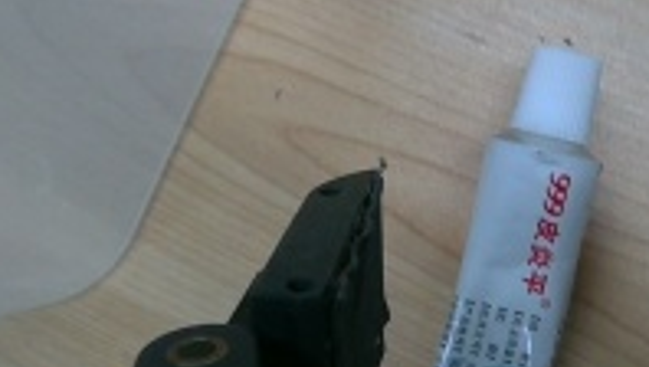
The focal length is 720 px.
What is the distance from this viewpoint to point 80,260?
0.550 ft

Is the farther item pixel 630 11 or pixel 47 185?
pixel 47 185

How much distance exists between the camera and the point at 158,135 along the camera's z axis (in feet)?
0.54

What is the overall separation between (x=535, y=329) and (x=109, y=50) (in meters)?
0.11

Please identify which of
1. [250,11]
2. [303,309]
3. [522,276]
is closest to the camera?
[303,309]

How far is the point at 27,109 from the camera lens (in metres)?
0.17

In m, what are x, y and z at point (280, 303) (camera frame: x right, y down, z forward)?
(-0.004, 0.012, 0.074)

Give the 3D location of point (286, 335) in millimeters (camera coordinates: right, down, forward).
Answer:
(-3, 16, 75)

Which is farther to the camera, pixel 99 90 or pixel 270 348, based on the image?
pixel 99 90

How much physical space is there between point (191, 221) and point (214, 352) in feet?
0.30

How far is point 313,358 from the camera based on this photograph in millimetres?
75

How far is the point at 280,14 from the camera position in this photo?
0.16 meters

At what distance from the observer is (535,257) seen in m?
0.12

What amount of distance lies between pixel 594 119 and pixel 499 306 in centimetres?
4.3

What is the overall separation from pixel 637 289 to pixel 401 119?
0.194ft

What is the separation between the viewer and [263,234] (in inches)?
6.15

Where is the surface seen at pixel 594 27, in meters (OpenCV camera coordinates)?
(0.054, -0.032, 0.136)

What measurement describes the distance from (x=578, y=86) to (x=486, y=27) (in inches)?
1.08

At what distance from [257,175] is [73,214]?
0.04 metres

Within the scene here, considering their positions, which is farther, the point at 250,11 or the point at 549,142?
the point at 250,11

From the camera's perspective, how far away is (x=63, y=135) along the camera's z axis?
0.17 m

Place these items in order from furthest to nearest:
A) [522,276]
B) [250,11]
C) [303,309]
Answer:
[250,11]
[522,276]
[303,309]

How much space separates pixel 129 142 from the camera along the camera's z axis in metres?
0.17
